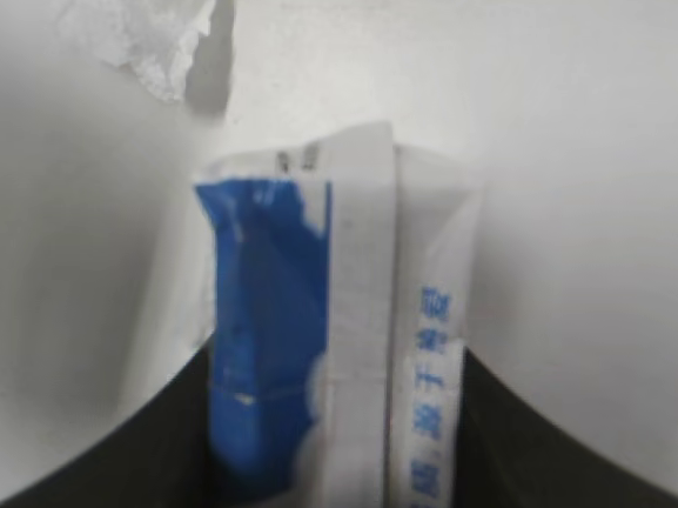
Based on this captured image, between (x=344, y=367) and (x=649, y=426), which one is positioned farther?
(x=649, y=426)

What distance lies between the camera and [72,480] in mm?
68

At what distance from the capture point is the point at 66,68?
0.628 feet

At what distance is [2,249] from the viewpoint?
0.663 ft

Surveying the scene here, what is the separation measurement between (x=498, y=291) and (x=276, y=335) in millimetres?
121

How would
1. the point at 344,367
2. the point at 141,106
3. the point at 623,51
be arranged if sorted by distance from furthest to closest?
1. the point at 141,106
2. the point at 623,51
3. the point at 344,367

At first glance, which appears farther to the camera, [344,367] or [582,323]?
[582,323]

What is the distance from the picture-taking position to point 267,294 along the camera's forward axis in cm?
7.1

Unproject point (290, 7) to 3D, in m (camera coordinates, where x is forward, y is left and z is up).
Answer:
(0.178, 0.015, 0.076)

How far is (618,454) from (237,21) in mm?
177

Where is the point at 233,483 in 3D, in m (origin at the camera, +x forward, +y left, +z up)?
(0.078, 0.014, -0.031)

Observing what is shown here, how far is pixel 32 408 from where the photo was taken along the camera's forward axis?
206 millimetres

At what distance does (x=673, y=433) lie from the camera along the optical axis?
0.574 ft

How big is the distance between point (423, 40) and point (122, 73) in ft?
0.320

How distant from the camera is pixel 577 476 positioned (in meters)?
0.067

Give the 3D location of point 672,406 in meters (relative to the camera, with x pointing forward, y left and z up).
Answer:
(0.174, -0.099, -0.045)

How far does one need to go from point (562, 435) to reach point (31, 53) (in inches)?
7.80

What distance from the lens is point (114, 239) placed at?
0.195 m

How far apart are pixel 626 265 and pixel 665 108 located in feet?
0.151

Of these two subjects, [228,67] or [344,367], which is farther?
[228,67]

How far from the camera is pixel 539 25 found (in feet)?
0.550

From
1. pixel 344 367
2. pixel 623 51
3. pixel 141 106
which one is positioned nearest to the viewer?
pixel 344 367

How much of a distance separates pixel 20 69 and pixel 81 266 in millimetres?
69
